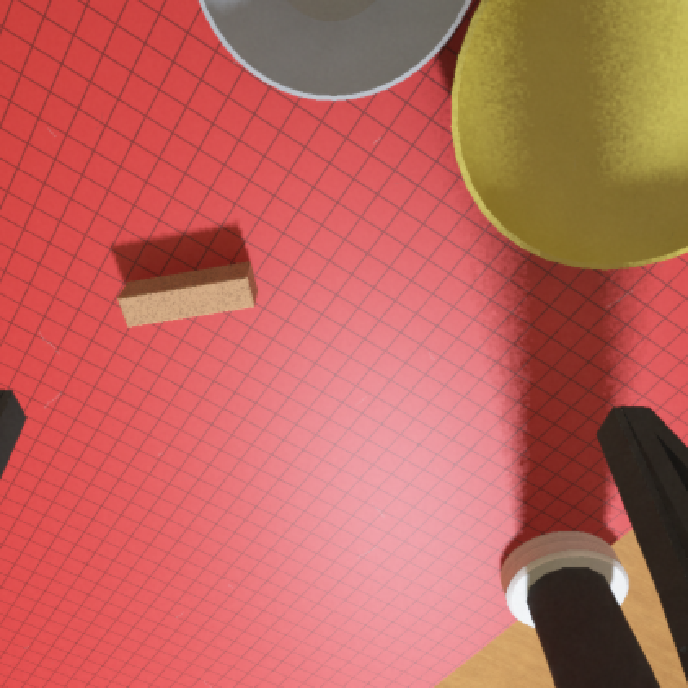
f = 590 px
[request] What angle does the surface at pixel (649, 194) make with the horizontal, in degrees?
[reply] About 33 deg
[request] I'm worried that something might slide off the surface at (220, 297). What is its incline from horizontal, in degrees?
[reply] About 0 deg
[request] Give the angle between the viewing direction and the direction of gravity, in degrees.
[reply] About 31 deg
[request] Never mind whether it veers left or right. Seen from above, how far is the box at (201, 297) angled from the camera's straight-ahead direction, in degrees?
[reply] About 86 deg
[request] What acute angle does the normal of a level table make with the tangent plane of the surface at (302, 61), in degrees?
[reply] About 37 deg
